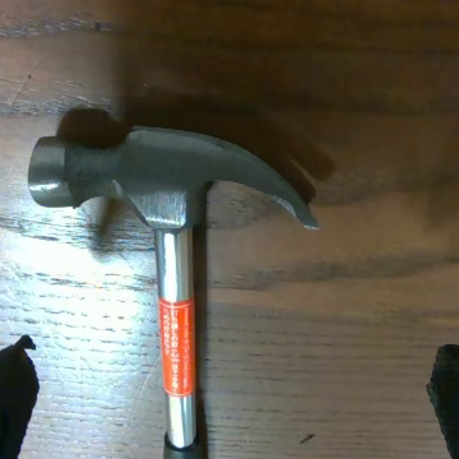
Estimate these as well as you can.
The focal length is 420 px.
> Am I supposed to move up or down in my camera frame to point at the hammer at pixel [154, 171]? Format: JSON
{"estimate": "up"}
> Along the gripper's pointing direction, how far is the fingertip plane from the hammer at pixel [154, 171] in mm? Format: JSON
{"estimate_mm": 17}
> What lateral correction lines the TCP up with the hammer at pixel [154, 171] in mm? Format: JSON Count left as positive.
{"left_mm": 17}
